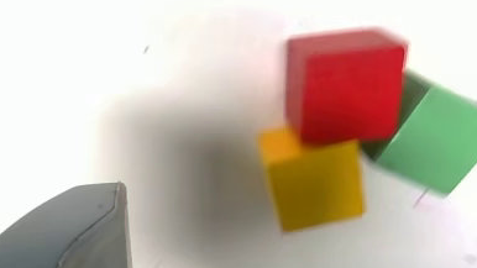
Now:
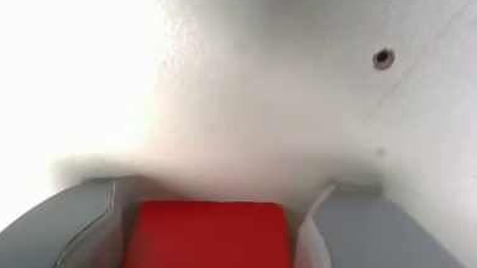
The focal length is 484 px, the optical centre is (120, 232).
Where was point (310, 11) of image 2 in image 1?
out of view
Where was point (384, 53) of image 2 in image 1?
out of view
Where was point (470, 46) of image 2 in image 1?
out of view
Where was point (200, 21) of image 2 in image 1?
out of view
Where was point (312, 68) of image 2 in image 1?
out of view
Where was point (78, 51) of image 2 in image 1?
out of view
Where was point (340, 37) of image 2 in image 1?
out of view
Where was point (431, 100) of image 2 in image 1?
out of view
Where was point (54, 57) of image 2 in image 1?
out of view
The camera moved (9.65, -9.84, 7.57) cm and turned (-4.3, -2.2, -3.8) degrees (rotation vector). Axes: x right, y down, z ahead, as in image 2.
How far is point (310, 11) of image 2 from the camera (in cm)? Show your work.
Same point in image 1: out of view, so can't triangulate
Estimated depth: about 10.4 cm
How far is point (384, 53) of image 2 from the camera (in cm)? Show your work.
Same point in image 1: out of view, so can't triangulate
Estimated depth: about 10.6 cm
